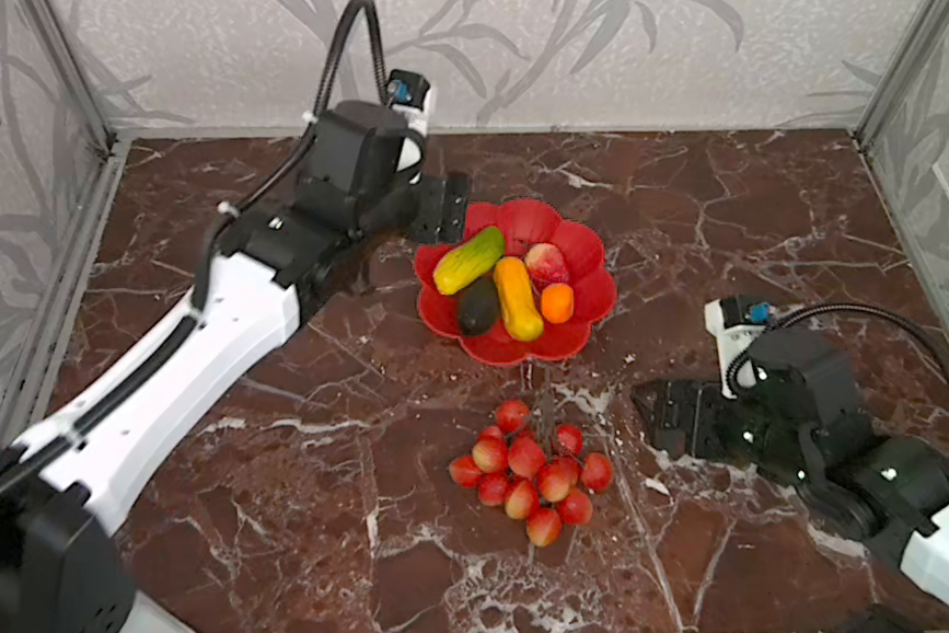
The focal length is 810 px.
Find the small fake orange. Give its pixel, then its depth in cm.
(556, 302), 99.8 cm
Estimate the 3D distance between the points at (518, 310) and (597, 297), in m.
0.10
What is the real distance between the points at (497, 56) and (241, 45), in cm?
37.1
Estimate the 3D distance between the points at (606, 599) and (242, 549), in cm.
38.3
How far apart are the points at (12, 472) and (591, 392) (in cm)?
68.7
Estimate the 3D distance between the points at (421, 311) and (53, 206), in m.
0.58
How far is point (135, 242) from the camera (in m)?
1.11
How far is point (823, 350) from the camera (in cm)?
61.1
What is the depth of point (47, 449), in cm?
43.8
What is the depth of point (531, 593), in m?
0.82
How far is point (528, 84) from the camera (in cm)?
122.0
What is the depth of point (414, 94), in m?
0.69
